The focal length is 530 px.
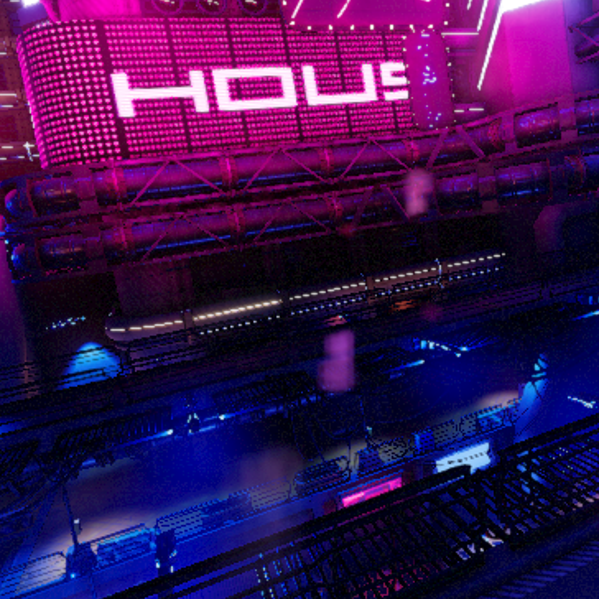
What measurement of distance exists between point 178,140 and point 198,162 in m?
1.65

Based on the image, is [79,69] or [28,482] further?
[79,69]

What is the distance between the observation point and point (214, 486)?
2953 centimetres

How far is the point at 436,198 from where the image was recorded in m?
23.4

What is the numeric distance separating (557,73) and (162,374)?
25.6 meters

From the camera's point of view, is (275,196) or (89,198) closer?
(89,198)

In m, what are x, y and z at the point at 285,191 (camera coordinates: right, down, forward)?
(-0.64, -6.23, 30.19)

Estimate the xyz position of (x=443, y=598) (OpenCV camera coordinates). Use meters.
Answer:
(1.62, 3.28, 5.86)

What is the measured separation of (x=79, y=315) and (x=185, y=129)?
19.6m

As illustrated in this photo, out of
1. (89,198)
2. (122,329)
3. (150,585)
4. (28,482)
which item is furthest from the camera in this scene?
(122,329)

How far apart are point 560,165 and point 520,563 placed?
1875 cm

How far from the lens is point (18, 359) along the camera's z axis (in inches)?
1380

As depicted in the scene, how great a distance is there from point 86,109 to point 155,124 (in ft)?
9.78

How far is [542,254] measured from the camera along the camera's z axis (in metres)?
23.9

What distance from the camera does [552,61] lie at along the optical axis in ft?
88.8

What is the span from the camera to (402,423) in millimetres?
32058

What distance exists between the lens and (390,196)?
25.8 metres

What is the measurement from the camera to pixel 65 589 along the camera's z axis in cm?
2332

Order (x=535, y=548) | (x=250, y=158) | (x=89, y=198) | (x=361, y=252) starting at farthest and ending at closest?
(x=361, y=252) > (x=250, y=158) > (x=89, y=198) > (x=535, y=548)

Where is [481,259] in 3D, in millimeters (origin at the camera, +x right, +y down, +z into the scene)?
(11706, -2622, 32234)

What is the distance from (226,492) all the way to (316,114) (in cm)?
2031

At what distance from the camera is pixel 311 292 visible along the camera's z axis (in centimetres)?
2983

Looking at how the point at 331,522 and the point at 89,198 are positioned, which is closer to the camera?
the point at 331,522
